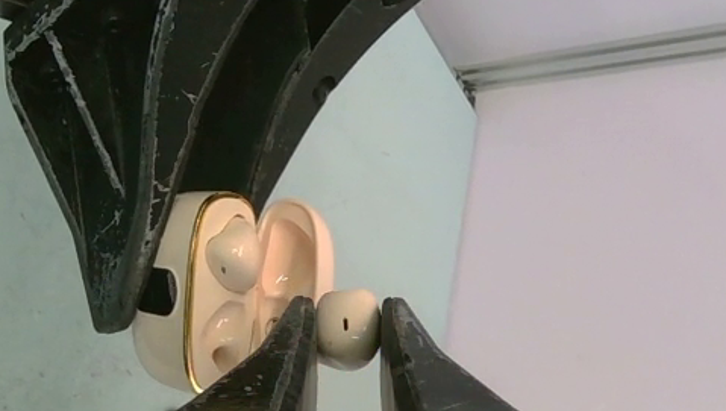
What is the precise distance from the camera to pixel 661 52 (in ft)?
2.912

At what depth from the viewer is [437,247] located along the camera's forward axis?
0.844m

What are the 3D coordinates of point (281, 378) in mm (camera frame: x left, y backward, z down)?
(12, -94, 25)

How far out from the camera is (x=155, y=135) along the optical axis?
155 millimetres

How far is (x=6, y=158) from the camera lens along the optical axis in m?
0.356

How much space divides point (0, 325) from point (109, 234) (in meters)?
0.227

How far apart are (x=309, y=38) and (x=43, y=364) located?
289 mm

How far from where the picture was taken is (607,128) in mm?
889

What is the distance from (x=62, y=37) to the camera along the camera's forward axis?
0.167 meters

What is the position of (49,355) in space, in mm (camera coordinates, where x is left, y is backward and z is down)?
(182, -370, 87)

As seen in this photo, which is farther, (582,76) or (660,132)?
(582,76)

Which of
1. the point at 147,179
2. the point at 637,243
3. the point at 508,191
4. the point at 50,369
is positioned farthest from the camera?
the point at 508,191

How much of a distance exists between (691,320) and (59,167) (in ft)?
2.362

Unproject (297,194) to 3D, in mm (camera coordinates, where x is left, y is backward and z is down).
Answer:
(59, -588, -9)

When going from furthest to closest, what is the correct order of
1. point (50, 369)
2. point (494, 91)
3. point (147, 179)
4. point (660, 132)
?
point (494, 91) > point (660, 132) > point (50, 369) > point (147, 179)

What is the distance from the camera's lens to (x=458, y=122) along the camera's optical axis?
92.7cm

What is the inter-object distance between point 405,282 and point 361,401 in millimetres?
157

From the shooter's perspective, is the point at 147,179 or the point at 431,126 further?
the point at 431,126

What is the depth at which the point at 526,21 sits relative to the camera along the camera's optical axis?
91.2 centimetres

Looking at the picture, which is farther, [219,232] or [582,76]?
[582,76]

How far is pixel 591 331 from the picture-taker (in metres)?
0.771

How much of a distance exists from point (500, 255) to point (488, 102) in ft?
0.854

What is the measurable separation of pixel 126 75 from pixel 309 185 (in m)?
0.440
